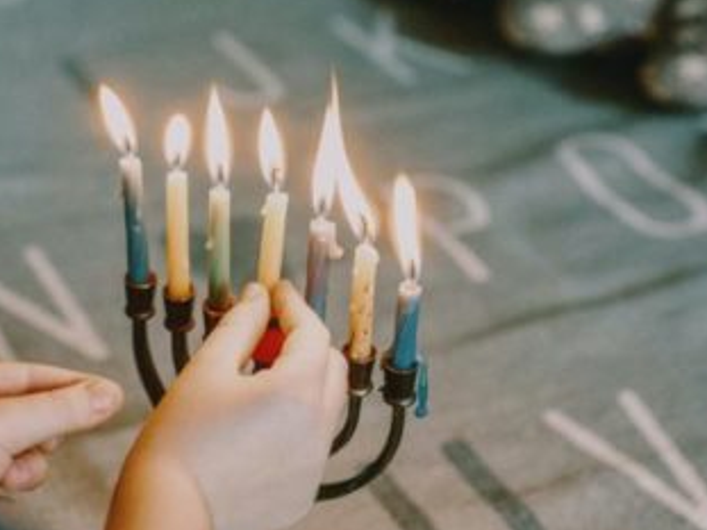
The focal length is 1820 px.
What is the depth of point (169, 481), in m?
0.647
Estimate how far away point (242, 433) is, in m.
0.655
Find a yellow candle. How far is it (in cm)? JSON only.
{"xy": [178, 210], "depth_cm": 72.0}
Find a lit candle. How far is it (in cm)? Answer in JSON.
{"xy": [323, 205], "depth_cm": 70.9}
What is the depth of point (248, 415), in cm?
65.5
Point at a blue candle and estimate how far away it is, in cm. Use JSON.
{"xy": [130, 183], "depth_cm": 71.7}
